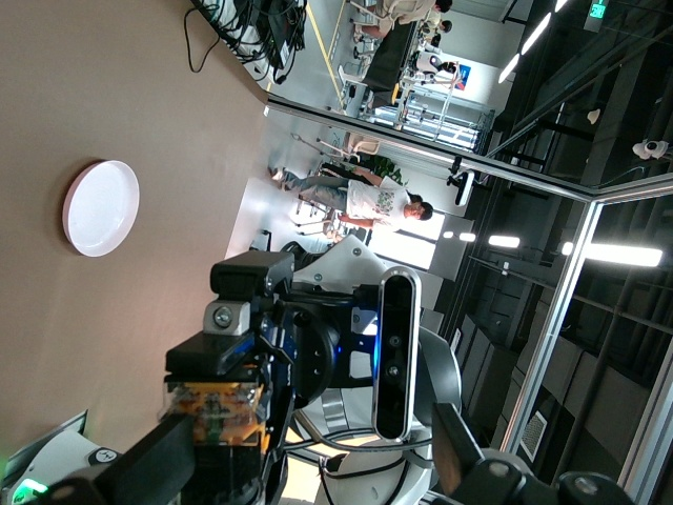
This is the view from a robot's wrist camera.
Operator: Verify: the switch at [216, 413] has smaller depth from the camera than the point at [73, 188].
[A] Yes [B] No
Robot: [A]
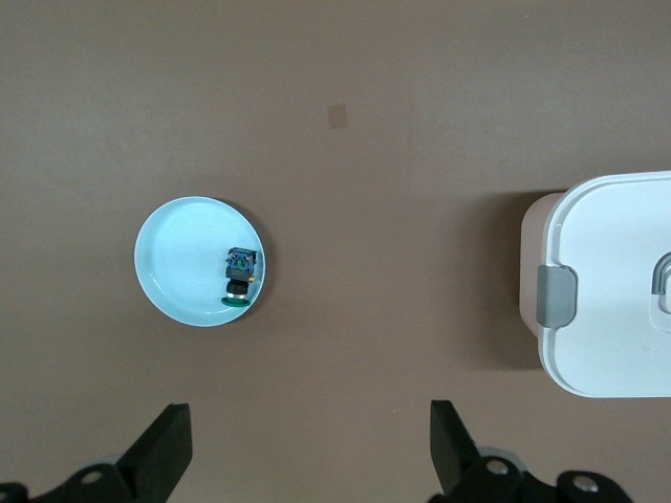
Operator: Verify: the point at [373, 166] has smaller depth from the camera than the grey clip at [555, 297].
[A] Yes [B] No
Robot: [B]
